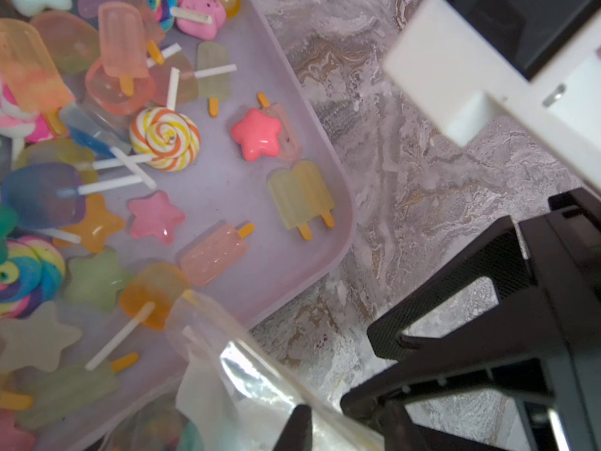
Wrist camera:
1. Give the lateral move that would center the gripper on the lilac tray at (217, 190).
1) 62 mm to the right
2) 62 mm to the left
2)
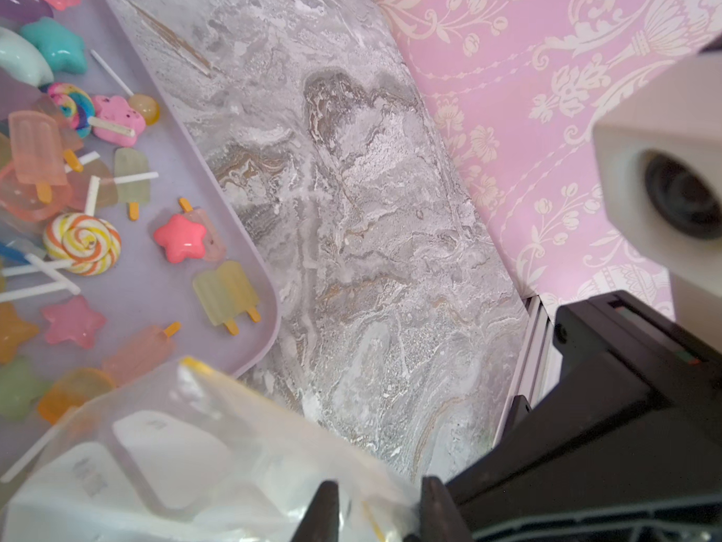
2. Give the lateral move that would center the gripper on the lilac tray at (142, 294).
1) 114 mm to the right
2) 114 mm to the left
2)
